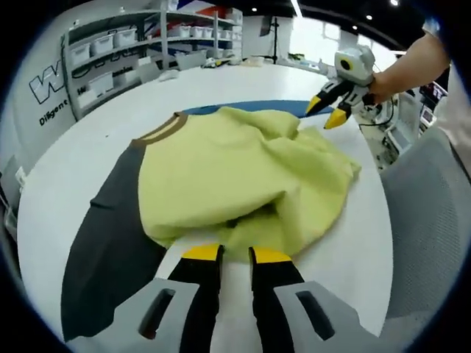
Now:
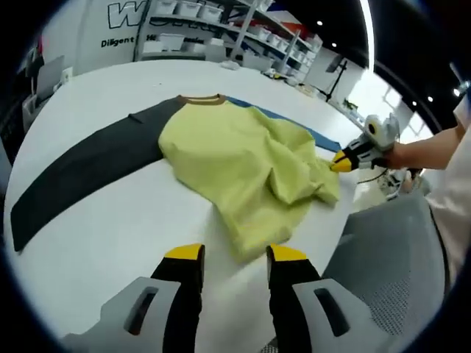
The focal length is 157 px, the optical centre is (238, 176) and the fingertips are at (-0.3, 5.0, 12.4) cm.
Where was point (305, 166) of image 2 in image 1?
[325, 155]
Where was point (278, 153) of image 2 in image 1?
[290, 155]
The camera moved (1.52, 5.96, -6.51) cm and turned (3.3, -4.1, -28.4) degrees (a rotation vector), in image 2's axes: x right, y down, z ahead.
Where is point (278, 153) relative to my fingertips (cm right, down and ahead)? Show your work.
Same point in image 1: (290, 155)
Lens distortion: small
Corrected for the turn = (290, 155) rotated by (-3.3, 4.1, 28.4) degrees = (304, 194)
Parallax in y = 194 - 153 = 41 px
Pixels from centre = 194 - 176 = 18 px
Depth = (focal length * move down - pixels from centre * move ahead) / parallax = (157 * 5.96 - 18 * (-6.51)) / 41 = (935.72 - (-117.18)) / 41 = 1052.9 / 41 = 25.7 cm
Right of the camera ≈ 6.8 cm
Down from the camera ≈ -3.9 cm
From the fingertips = (right, down, depth) - fingertips = (6.8, -3.9, 25.7) - (-0.3, 5.0, 12.4) = (7.1, -8.9, 13.3) cm
Would closing now pinch that exact spot? no
